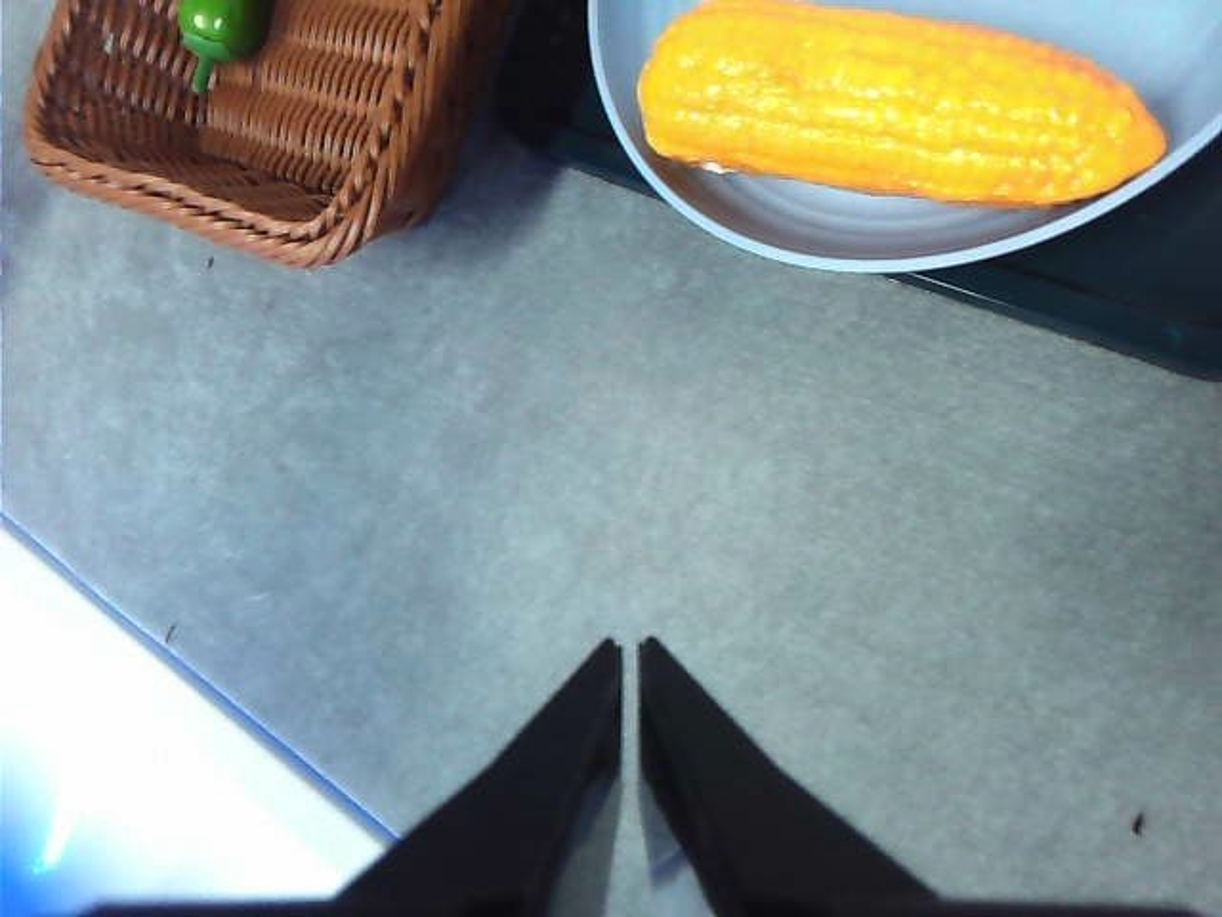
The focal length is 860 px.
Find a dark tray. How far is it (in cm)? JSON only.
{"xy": [1131, 281], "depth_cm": 22.6}
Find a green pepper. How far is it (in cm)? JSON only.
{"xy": [222, 29], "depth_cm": 33.8}
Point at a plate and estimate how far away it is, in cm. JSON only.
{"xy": [1159, 46], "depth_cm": 22.3}
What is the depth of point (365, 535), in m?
0.321
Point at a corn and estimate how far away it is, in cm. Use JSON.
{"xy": [867, 100], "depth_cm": 21.5}
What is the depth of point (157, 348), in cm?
38.0
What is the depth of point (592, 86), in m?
0.297
